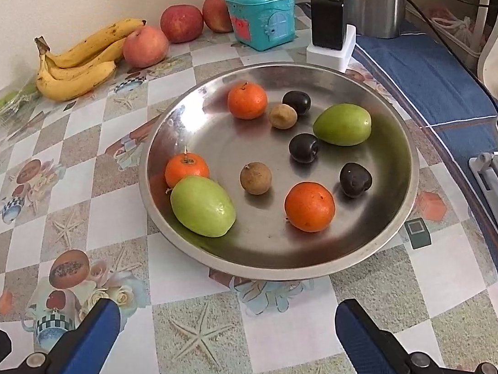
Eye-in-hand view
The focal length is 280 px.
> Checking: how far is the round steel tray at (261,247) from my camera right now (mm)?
approximately 204mm
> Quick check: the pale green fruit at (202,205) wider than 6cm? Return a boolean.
false
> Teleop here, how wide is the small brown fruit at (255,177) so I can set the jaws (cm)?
approximately 2.5cm
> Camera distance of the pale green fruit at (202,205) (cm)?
approximately 19.1cm
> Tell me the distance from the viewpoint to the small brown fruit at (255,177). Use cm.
approximately 21.0cm
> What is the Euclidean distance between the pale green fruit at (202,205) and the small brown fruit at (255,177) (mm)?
approximately 49mm
